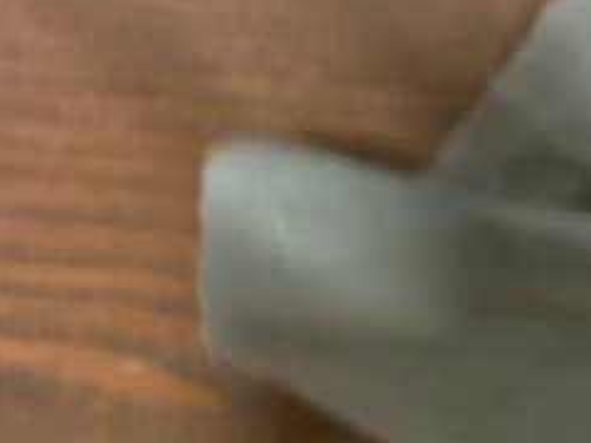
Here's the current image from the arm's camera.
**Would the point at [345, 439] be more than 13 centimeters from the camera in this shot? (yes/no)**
Yes.

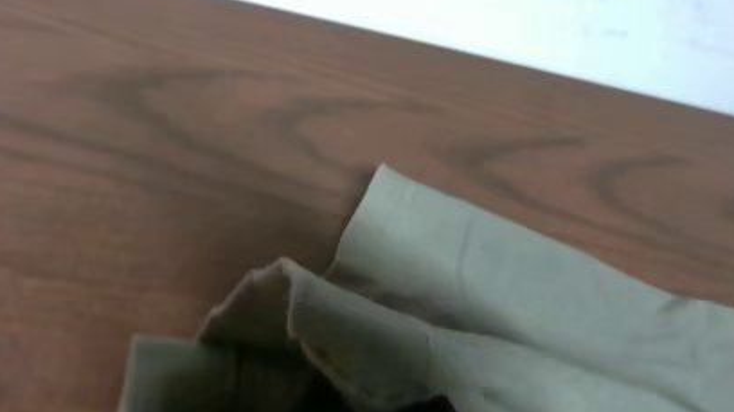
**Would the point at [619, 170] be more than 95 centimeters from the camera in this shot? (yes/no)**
No.

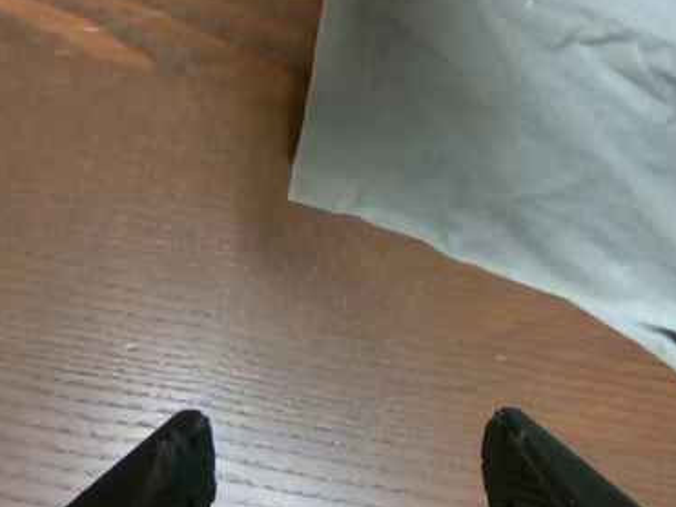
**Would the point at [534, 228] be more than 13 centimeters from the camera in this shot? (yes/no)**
Yes.

